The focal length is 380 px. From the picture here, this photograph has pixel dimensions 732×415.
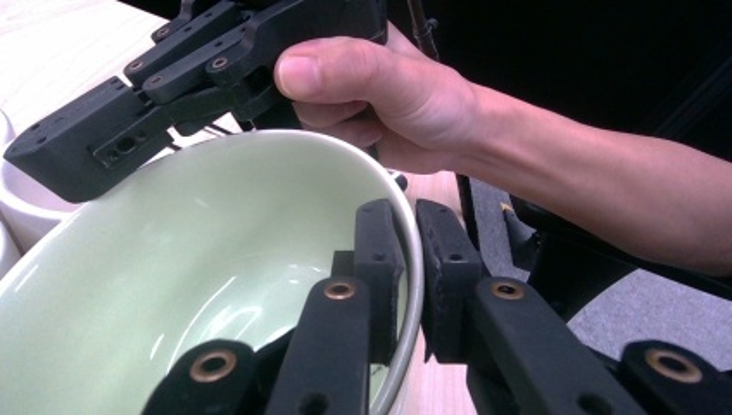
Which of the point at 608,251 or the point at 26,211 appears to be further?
the point at 608,251

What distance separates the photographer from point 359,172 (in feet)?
0.406

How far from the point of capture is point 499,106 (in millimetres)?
197

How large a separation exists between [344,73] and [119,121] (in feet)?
0.245

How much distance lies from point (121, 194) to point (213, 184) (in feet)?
0.104

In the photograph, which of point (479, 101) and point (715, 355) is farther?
point (715, 355)

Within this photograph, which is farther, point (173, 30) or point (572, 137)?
point (572, 137)

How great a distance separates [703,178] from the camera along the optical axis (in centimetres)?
23.7

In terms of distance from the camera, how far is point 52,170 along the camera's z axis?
4.44 inches

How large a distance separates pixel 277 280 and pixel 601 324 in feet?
4.461

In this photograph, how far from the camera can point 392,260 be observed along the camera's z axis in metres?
0.075

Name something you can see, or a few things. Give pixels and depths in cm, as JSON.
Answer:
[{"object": "pale green bowl", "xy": [171, 260], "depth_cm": 14.7}]

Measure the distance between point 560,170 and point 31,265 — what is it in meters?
0.239

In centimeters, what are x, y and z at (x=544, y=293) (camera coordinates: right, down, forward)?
(19.5, 9.4, 40.9)

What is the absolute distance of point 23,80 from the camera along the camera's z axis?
28.1cm

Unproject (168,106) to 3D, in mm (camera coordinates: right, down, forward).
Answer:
(-64, -33, 120)

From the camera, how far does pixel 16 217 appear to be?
13.8cm

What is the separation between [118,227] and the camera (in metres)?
0.124
